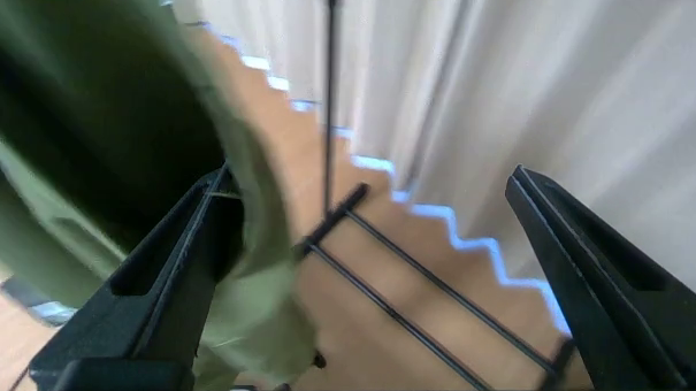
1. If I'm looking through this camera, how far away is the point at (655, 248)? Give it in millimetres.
The camera is 813 mm from the point at (655, 248).
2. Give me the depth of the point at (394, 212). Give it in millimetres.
Estimated at 1195 mm.
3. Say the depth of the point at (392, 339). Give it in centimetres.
Its depth is about 101.2 cm.
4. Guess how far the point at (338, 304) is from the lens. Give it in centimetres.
Approximately 106.0 cm.
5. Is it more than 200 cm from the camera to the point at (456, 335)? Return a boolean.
false
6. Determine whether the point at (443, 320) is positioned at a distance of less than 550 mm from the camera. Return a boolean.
false
